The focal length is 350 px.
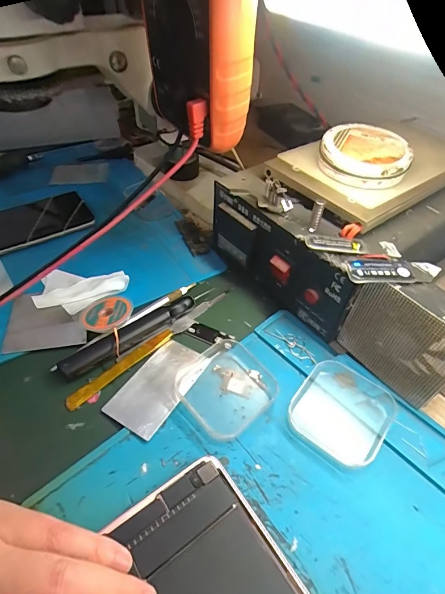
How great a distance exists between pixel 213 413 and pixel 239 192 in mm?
183

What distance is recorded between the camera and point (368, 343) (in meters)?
0.279

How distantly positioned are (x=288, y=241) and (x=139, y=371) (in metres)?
0.158

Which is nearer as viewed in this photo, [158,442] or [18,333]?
[158,442]

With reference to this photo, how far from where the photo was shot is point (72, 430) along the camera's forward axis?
10.01 inches

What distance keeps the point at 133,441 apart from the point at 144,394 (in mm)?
35

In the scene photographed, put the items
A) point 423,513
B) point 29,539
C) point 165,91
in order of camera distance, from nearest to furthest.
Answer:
point 29,539 → point 423,513 → point 165,91

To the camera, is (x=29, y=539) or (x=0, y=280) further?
(x=0, y=280)

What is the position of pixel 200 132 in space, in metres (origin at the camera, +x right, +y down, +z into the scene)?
(-0.016, -0.115, 0.248)

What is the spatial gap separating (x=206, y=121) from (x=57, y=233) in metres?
0.223

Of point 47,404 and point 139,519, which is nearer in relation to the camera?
point 139,519

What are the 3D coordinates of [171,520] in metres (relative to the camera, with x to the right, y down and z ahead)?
(-0.030, 0.132, 0.210)

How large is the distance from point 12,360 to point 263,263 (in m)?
0.225

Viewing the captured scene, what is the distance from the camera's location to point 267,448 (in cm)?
24.7

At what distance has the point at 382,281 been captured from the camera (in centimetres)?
23.5

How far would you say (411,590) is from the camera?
0.196 m

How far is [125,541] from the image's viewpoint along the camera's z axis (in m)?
0.201

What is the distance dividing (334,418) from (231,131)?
220 millimetres

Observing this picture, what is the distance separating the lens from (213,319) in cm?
32.6

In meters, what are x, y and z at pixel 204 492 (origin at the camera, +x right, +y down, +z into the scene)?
(-0.011, 0.121, 0.220)

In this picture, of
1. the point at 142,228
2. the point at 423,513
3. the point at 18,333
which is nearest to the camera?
the point at 423,513

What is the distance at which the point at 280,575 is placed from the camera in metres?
0.194

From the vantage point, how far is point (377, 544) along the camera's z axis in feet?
0.692
